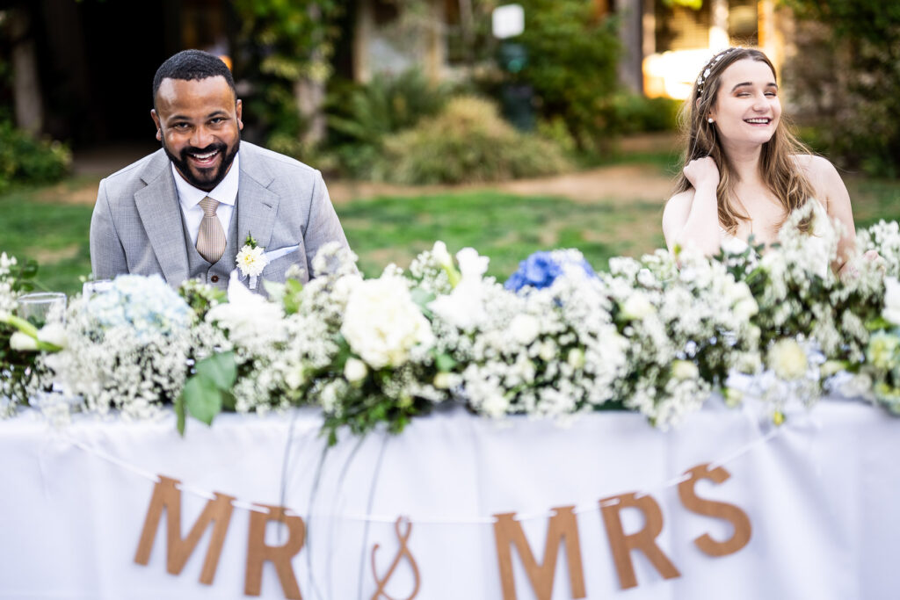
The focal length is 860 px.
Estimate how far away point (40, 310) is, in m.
2.215
